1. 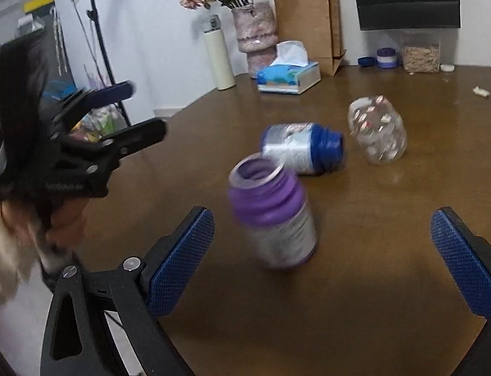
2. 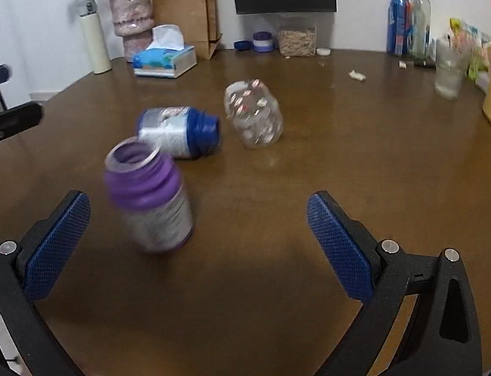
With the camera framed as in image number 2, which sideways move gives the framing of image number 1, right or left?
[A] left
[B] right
[A]
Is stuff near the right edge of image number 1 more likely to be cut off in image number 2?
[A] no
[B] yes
[A]
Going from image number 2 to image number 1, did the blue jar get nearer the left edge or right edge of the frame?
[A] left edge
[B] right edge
[B]
